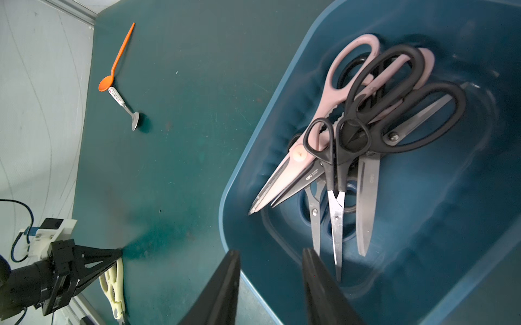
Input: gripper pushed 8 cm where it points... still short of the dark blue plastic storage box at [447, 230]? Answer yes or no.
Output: no
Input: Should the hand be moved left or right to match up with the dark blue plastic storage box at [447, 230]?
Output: right
